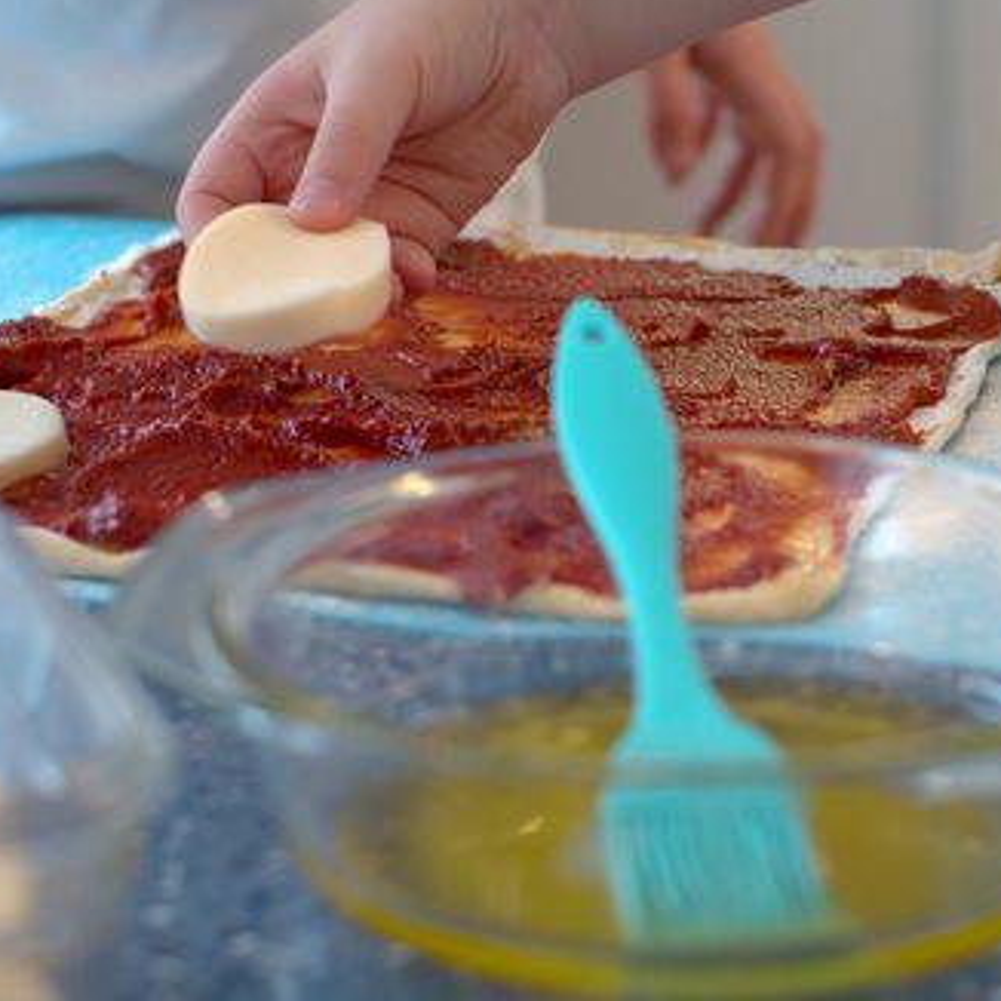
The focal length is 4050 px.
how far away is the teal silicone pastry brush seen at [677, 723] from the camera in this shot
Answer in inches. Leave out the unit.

42.2

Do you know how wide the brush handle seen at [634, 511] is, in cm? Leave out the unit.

2.4

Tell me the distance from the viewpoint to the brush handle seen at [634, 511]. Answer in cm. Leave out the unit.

108.9

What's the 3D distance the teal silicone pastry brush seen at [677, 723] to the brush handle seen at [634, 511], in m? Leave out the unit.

0.060

